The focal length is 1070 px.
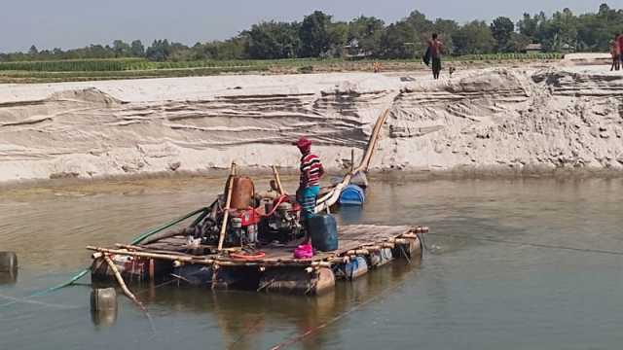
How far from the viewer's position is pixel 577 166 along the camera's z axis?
2297cm

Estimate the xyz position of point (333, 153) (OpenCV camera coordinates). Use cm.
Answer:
(50, -50, 2438)

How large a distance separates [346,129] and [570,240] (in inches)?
395

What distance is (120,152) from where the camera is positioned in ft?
81.3

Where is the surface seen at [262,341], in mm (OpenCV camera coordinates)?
(-495, 1680, 10766)

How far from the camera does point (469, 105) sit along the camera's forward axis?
2477 cm

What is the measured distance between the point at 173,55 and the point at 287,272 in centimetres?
5846

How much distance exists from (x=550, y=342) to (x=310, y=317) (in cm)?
262

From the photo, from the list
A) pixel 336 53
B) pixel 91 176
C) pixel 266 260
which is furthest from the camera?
pixel 336 53

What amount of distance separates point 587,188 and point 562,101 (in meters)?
4.02

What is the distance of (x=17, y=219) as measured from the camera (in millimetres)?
19031

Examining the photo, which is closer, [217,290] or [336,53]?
[217,290]

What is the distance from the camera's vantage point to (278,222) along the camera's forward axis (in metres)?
13.7

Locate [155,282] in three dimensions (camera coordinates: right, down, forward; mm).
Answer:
(-1977, 1361, 13531)

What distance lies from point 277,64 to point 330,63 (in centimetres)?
224

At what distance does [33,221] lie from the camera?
18750mm

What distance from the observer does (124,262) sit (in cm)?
1360

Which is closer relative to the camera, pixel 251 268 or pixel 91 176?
pixel 251 268

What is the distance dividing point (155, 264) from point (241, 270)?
1.27 metres

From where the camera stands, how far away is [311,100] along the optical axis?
25219 mm

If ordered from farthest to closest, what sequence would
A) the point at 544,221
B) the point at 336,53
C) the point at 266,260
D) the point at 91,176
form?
the point at 336,53
the point at 91,176
the point at 544,221
the point at 266,260

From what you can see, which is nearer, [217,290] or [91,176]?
[217,290]

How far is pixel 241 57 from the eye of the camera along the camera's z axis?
5856 cm
